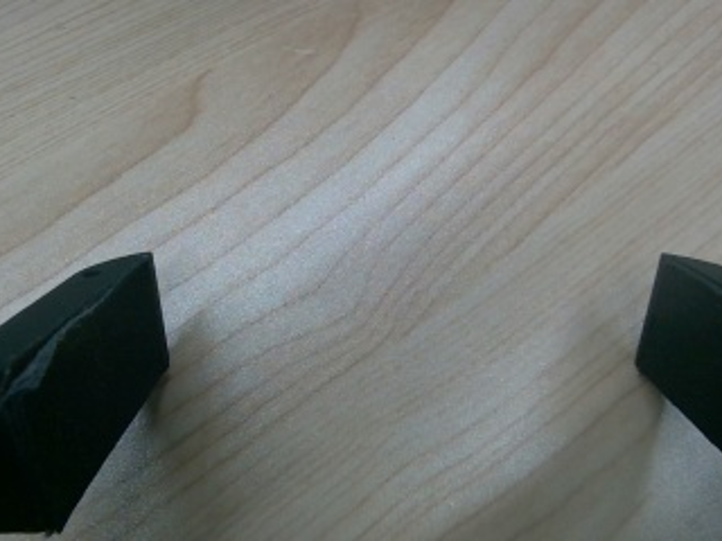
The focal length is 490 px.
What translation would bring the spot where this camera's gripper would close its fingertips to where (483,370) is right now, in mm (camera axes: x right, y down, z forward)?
(21, 17, 8)

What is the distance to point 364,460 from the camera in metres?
0.113

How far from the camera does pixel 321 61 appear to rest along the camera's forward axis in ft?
0.525

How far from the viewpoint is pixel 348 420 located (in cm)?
11.6

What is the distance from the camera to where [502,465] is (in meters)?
0.113

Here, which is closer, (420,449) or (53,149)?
(420,449)

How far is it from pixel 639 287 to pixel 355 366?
0.261 ft

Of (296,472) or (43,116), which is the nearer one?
(296,472)

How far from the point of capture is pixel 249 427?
0.115 meters

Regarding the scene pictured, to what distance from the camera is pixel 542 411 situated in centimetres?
11.8

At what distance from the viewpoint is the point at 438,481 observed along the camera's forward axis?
11.1 cm

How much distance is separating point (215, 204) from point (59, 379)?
82 millimetres

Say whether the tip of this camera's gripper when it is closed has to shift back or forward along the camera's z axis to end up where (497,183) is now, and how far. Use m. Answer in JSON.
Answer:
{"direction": "forward", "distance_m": 0.030}

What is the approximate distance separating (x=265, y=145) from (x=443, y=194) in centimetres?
5.5

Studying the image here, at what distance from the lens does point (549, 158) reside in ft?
0.483

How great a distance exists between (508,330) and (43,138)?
145 mm

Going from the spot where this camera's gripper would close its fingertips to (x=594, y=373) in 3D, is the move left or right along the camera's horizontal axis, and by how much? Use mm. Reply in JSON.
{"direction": "right", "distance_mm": 49}

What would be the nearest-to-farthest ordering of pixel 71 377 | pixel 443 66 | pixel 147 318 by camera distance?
pixel 71 377 < pixel 147 318 < pixel 443 66

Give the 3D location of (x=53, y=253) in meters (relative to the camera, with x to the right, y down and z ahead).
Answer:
(-0.083, -0.005, 0.131)

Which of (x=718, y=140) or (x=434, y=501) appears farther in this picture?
(x=718, y=140)

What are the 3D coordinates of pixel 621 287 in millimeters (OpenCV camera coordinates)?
(70, 5, 131)

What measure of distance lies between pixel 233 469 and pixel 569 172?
0.403 ft

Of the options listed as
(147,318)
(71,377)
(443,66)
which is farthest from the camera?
(443,66)

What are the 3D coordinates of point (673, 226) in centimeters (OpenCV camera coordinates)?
(8.9, -1.3, 13.9)

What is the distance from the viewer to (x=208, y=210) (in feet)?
0.451

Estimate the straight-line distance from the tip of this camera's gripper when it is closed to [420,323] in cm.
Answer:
1.5

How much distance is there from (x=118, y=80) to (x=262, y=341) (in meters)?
0.100
